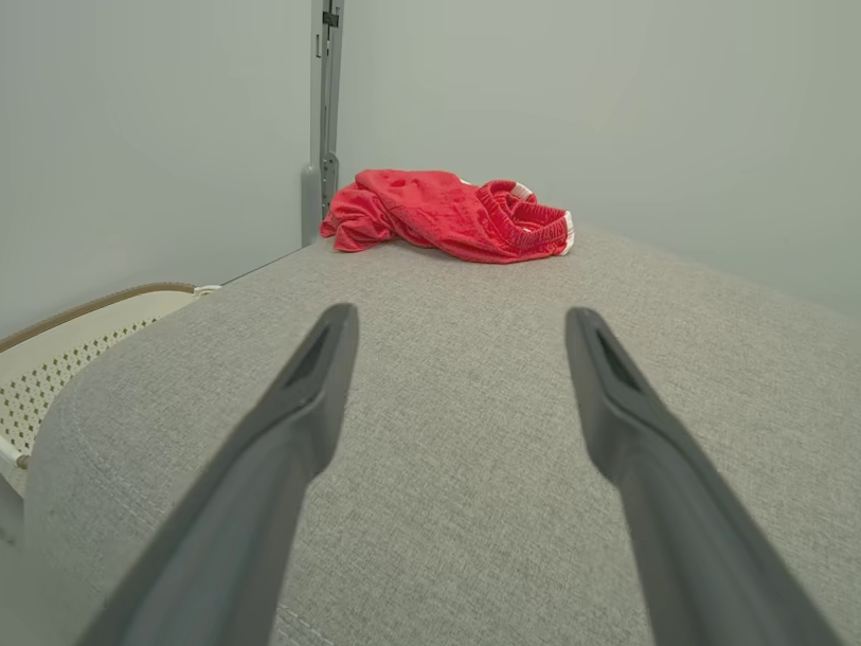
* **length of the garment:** 21.8 cm
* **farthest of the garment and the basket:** the basket
